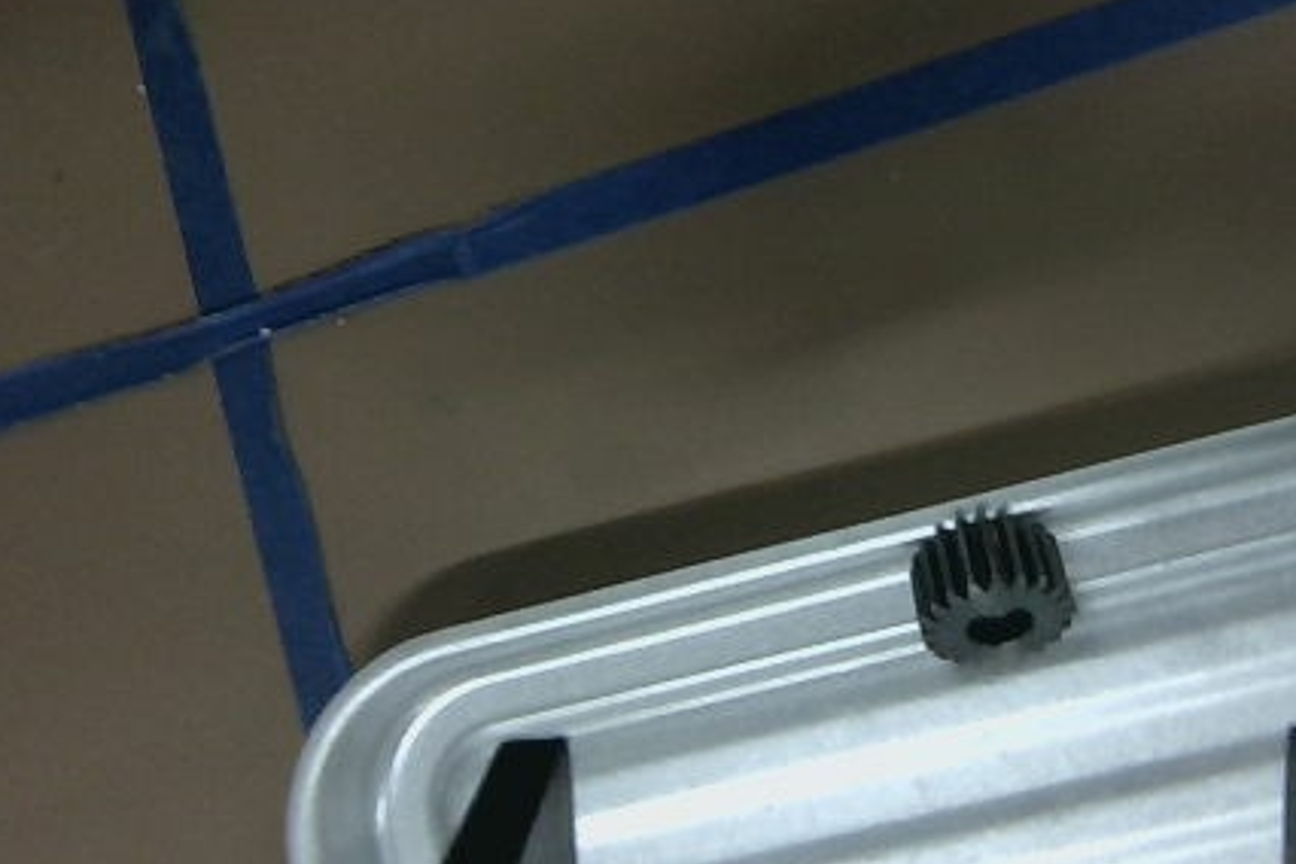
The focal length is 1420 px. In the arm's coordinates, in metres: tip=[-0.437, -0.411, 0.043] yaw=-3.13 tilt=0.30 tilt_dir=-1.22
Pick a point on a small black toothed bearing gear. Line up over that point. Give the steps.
Small black toothed bearing gear: pixel (990, 582)
Going straight down, the gripper lands at: (935, 731)
Error right in the picture ≈ 0.008 m
Error up in the picture ≈ 0.021 m
Picture right, in the arm's axes = (cos(yaw), sin(yaw)) = (cos(-3.13), sin(-3.13)) = (-1.000, -0.012)
Picture up, in the arm's axes = (-sin(yaw), cos(yaw)) = (0.012, -1.000)
Move = error right · picture right + error up · picture up = 0.008 · (-1.000, -0.012) + 0.021 · (0.012, -1.000) = (-0.008, -0.021) m
New position = tip + move = (-0.437, -0.411) + (-0.008, -0.021) = (-0.445, -0.432) m
Distance to move = √((-0.008)² + (-0.021)²) = 0.022 m
Already lined up (within 0.02 m)? 0.022 ≥ 0.02, so no
